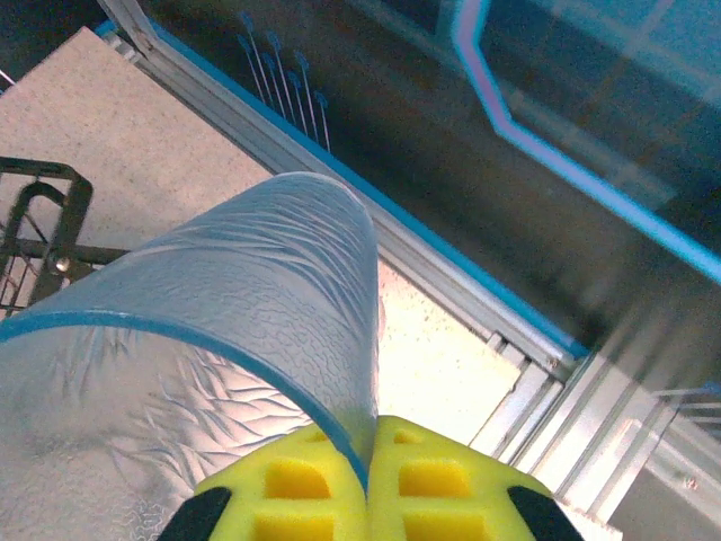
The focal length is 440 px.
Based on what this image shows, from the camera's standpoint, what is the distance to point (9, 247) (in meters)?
0.204

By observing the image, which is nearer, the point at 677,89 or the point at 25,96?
the point at 677,89

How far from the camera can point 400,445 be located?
0.076 meters

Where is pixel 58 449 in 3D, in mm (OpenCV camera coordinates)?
(-69, 40, 99)

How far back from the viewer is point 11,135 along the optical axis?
21.35 inches

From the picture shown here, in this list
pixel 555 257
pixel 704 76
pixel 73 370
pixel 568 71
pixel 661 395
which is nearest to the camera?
pixel 73 370

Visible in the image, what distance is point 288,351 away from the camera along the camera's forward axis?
7.1 centimetres

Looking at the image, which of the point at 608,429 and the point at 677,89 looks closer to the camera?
the point at 677,89

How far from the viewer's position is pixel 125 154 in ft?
1.736

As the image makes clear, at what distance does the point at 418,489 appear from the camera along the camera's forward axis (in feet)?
0.236

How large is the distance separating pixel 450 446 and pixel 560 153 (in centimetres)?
24.3

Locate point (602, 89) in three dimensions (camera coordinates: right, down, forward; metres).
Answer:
(0.118, -0.091, 0.214)

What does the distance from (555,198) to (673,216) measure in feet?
0.242

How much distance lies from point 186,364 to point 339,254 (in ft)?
0.180

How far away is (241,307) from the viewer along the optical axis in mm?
73

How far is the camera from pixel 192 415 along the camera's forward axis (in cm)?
12.6

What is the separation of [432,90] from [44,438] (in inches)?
11.47

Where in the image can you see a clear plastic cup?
[227, 373]
